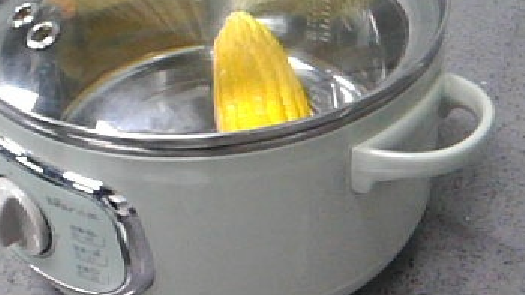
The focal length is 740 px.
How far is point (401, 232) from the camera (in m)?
0.37
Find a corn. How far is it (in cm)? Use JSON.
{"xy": [258, 92], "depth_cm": 38.6}
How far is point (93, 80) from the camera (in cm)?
42.6
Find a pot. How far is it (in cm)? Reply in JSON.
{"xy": [168, 222], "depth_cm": 30.7}
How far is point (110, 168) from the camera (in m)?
0.30
